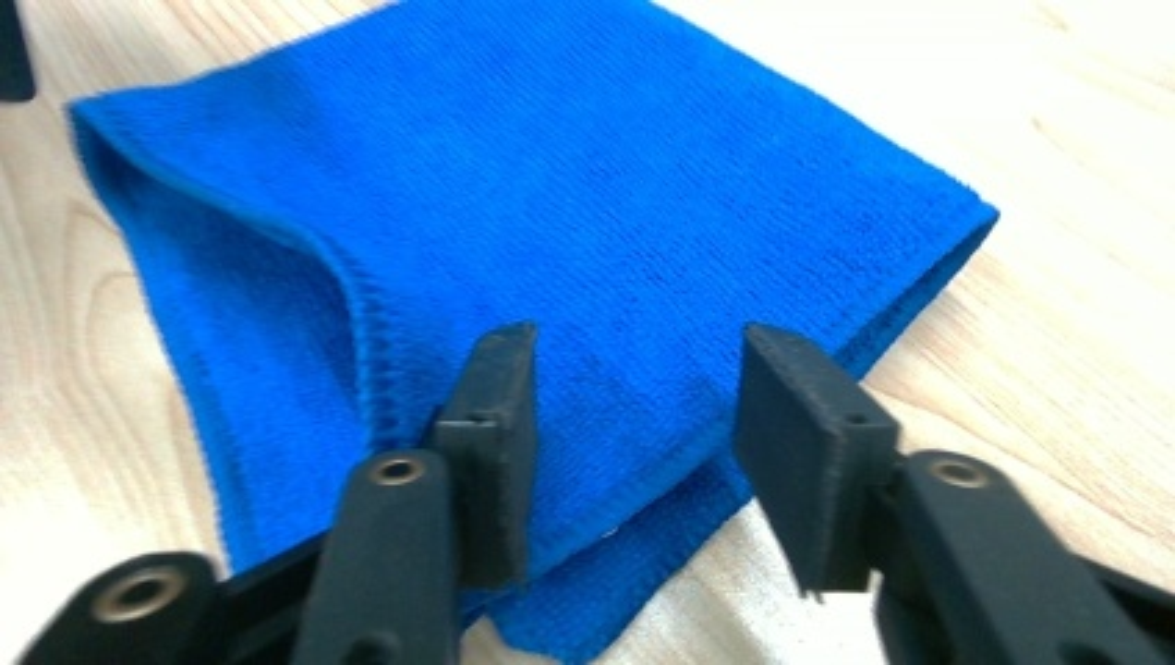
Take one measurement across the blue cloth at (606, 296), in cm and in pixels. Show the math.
True size ≈ 17.1 cm
Edge pixels: (195, 423), (963, 187)
Size in pixels = √((963 − 195)² + (423 − 187)²) = 803 px
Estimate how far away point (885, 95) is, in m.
0.19
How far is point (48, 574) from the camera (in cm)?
11.9
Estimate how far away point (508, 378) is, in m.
0.08
